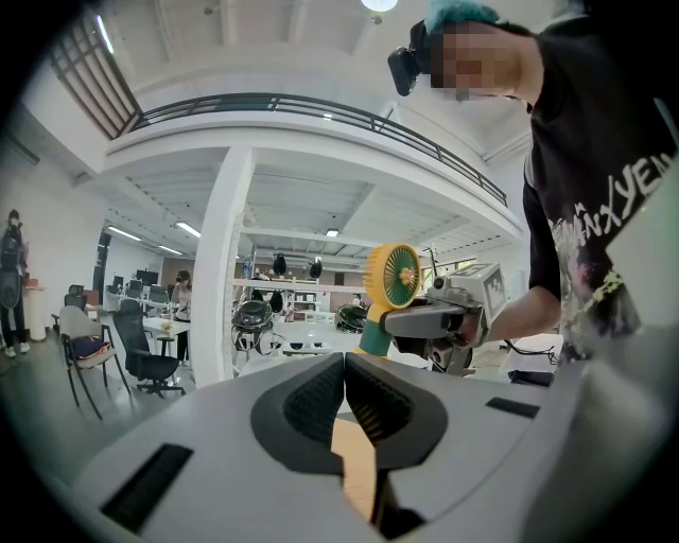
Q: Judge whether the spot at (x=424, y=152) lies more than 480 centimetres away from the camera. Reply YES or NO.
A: NO.
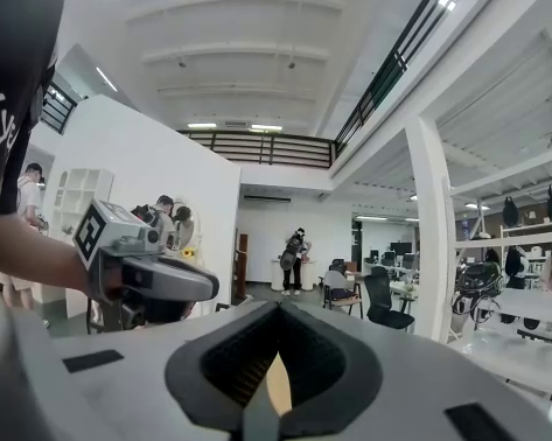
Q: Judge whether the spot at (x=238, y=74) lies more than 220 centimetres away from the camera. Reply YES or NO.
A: YES.
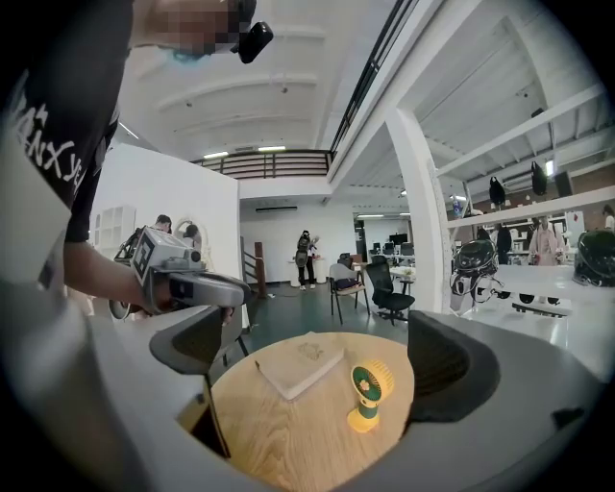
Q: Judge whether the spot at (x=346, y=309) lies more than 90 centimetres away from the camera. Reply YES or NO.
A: YES.
